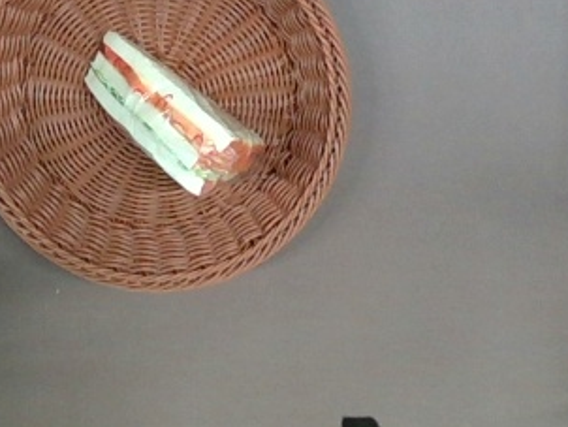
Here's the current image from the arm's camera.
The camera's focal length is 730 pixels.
Suppose two copies of the sandwich at <172, 111> slid sideways at the same speed in opposite directions. Which way, right or left, is the one that exits the photo last going? Format: JSON
Answer:
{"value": "right"}
Would it be wrong to call the sandwich at <172, 111> the smaller one compared with the basket at <34, 168>? Format: JSON
Answer:
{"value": "no"}
Which of the basket at <34, 168> or the sandwich at <172, 111> would throw a shadow covering more area if both stood equally far from a single light? Format: JSON
Answer:
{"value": "the basket"}
Does dragging the sandwich at <172, 111> leftward take it away from the middle of the image? Format: JSON
Answer:
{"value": "yes"}
